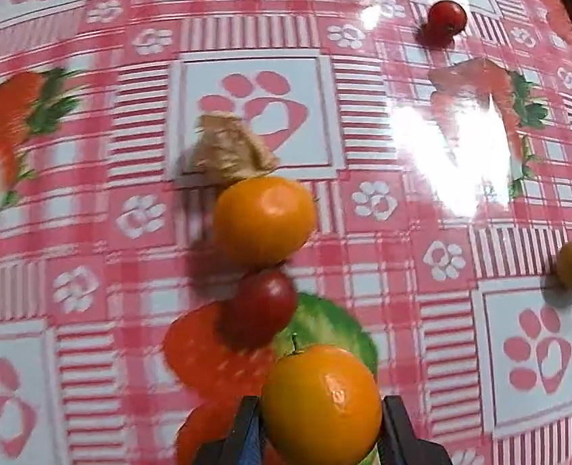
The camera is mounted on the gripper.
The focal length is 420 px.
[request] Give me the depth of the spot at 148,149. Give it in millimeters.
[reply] about 172 mm
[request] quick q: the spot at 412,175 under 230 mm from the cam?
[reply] yes
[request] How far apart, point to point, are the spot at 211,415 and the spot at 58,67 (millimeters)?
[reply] about 183 mm
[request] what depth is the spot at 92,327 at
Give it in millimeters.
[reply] about 149 mm
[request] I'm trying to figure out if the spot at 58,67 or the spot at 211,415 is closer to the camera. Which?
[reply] the spot at 211,415
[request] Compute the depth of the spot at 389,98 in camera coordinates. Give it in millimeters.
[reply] about 192 mm
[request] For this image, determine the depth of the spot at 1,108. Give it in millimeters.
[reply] about 171 mm
